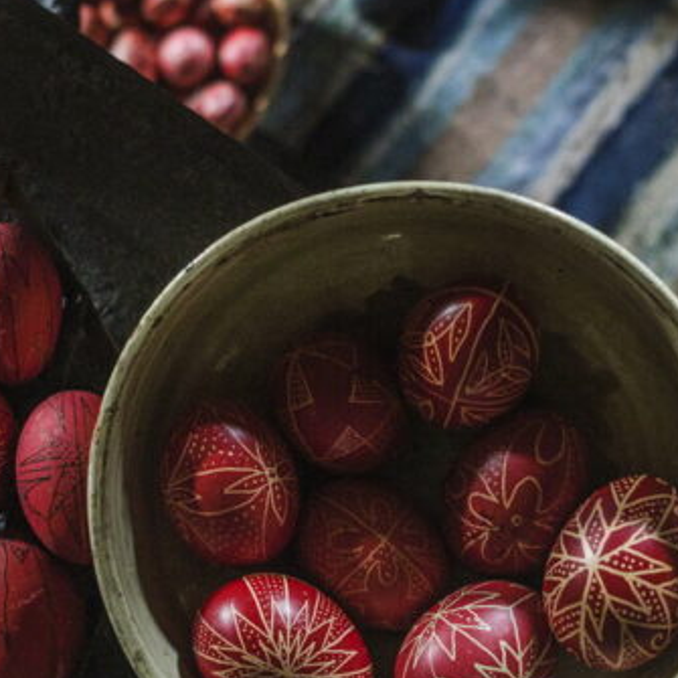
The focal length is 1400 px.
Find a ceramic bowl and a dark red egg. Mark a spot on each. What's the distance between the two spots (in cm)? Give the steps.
Ceramic bowl: at (581, 377), depth ~ 46.1 cm
Dark red egg: at (622, 573), depth ~ 41.8 cm
Difference in the image plane ~ 6.0 cm
Depth difference = 46.1 - 41.8 = 4.3 cm
Total distance = sqrt(difference in the image plane**2 + depth difference**2) = sqrt(6.0**2 + 4.3**2) = 7.4 cm
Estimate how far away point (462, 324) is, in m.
0.440
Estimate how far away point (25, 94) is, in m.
0.550
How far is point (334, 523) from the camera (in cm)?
46.2
